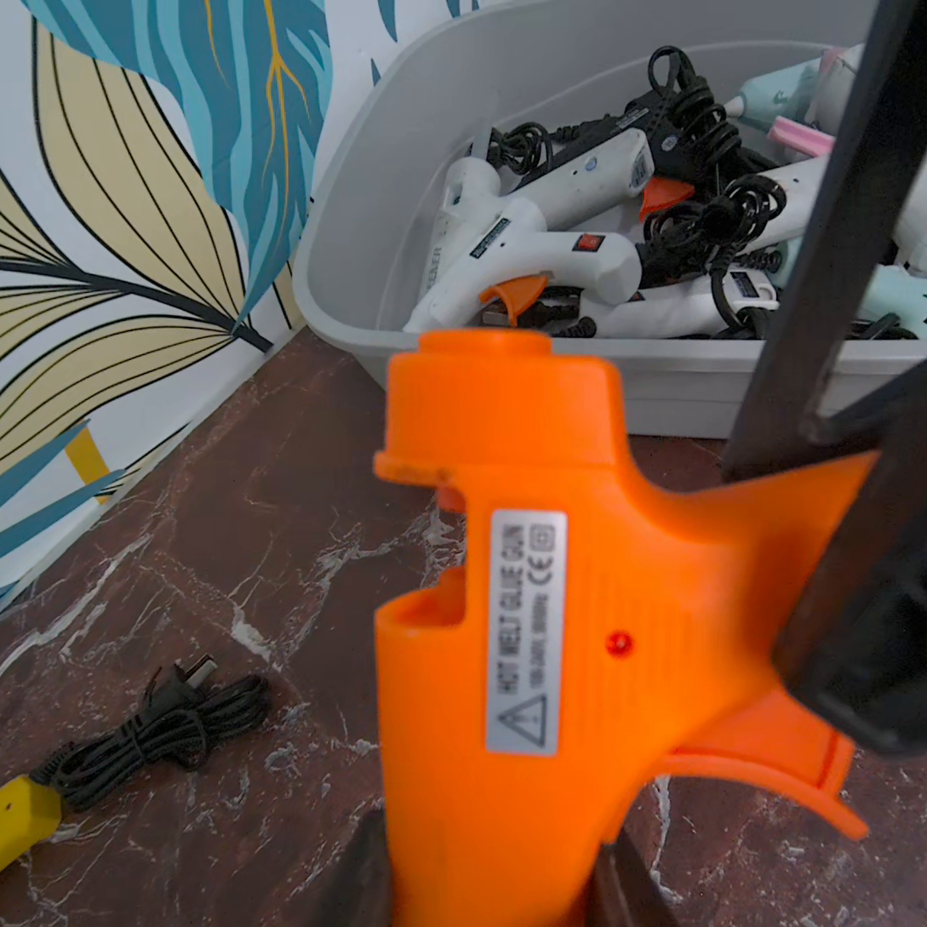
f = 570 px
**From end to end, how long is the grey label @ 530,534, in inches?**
1.1 inches

